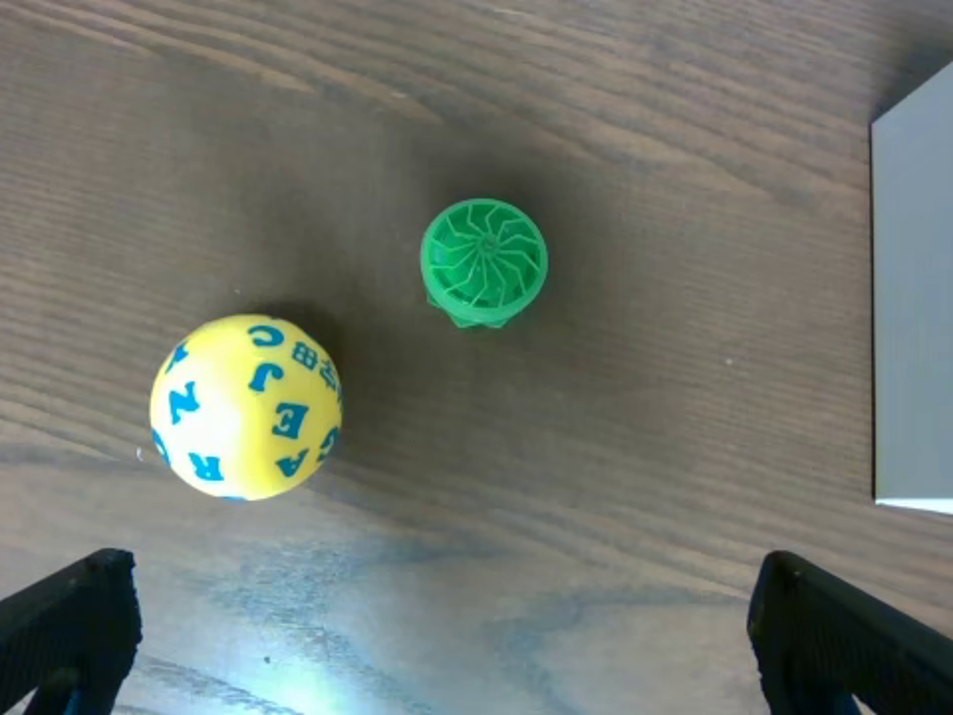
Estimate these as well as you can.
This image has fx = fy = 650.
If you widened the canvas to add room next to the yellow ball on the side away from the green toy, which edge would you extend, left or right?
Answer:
Left
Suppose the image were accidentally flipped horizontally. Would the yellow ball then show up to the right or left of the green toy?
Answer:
Right
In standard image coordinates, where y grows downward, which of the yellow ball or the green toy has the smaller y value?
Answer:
The green toy
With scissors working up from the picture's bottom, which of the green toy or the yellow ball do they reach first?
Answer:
The yellow ball
